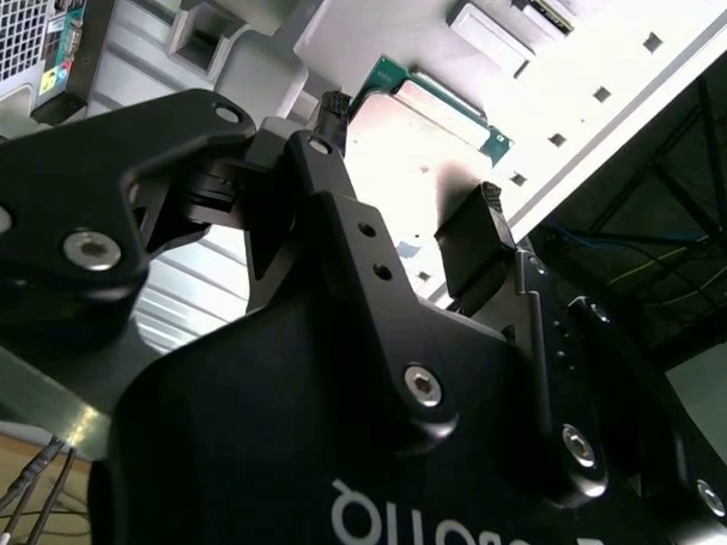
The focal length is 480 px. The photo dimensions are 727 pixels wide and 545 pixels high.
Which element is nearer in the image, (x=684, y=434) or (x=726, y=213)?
(x=684, y=434)

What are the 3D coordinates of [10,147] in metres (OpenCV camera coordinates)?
(-0.053, -0.019, 0.071)

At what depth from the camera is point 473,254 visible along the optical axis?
143 mm

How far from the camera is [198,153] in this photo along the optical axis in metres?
0.10

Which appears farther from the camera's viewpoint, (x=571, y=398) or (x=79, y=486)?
(x=79, y=486)

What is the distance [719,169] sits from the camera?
1.00 metres

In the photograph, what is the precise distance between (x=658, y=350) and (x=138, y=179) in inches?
68.90

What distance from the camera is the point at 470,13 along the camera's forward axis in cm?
27.9

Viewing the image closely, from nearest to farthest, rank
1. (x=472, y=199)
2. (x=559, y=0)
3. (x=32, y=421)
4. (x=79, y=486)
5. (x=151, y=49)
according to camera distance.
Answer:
1. (x=32, y=421)
2. (x=472, y=199)
3. (x=559, y=0)
4. (x=151, y=49)
5. (x=79, y=486)

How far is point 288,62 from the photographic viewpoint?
18.0 cm

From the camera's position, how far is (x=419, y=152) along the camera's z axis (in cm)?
15.0

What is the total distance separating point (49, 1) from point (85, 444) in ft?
0.90

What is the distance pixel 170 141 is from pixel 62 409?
52 mm

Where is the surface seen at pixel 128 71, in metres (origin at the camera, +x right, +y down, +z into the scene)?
(-0.161, -0.138, 0.323)

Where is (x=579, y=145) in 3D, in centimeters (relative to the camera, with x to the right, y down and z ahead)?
(15.8, -9.3, 34.5)

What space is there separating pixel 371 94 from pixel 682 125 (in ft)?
4.18

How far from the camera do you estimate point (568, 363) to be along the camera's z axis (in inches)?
3.75

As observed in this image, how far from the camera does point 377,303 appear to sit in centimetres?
7.8

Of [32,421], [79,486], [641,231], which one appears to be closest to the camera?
[32,421]

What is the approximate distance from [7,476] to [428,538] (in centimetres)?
123.6

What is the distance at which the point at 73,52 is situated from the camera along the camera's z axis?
11.43 inches

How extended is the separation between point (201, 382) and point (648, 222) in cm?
149.5

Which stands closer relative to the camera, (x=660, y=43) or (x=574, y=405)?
(x=574, y=405)
